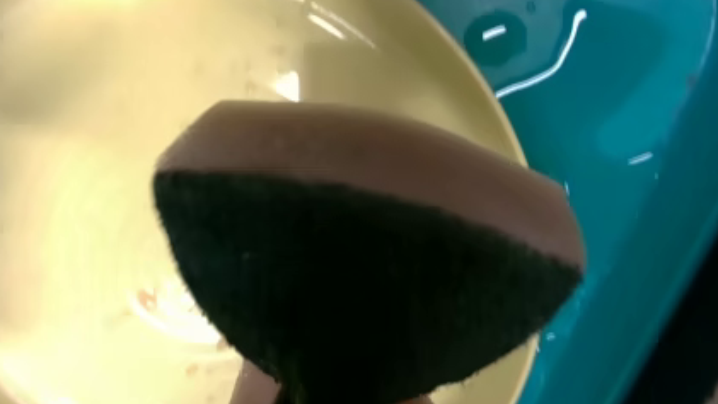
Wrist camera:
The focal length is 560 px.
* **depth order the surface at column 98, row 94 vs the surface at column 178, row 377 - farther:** surface at column 178, row 377
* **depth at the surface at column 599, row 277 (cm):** 16
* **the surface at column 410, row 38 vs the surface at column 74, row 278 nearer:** surface at column 410, row 38
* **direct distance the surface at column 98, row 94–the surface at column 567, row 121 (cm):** 12
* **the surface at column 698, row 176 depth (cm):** 14
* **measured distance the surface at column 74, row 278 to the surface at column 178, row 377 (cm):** 4
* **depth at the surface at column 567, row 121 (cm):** 14
